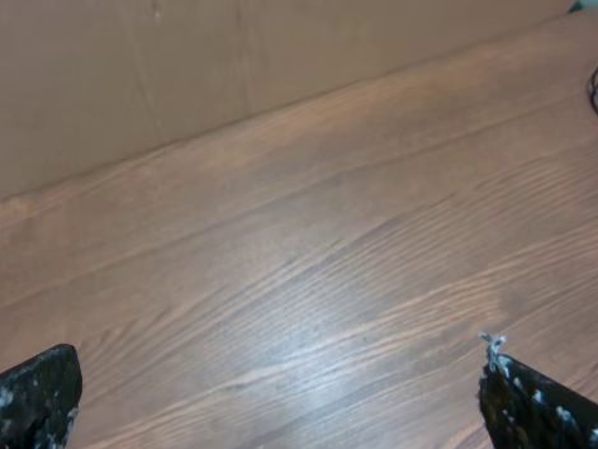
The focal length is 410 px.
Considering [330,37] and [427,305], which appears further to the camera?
[330,37]

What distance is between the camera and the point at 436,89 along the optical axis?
72.7cm

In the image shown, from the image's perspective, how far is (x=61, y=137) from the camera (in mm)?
562

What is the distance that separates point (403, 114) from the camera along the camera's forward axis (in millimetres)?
701

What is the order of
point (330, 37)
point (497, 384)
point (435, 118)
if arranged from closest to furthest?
1. point (497, 384)
2. point (330, 37)
3. point (435, 118)

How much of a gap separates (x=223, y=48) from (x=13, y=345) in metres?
0.479

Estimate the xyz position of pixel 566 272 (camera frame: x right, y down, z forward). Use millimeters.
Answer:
(376, 67, 585)

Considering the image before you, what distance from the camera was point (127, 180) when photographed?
0.632m

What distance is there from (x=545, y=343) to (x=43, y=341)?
654 mm

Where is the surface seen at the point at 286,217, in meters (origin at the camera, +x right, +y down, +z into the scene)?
(-0.018, -0.010, 0.612)

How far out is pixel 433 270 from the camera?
0.581 meters

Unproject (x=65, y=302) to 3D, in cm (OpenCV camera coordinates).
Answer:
(-31.7, 10.6, 54.7)

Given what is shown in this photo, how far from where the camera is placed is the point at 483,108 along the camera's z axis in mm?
711

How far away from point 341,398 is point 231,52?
18.80 inches

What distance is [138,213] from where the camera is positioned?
0.607 metres

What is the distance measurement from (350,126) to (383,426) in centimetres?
45.0

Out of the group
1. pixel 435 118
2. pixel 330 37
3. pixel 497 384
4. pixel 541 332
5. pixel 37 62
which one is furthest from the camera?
pixel 435 118

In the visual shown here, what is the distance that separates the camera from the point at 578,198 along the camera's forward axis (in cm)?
63.8

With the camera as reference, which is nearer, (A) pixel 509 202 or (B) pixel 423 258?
(B) pixel 423 258

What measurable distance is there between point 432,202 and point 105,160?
50.7cm

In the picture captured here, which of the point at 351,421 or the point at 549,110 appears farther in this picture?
the point at 549,110

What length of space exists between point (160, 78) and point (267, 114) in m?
0.198

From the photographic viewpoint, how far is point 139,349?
523mm
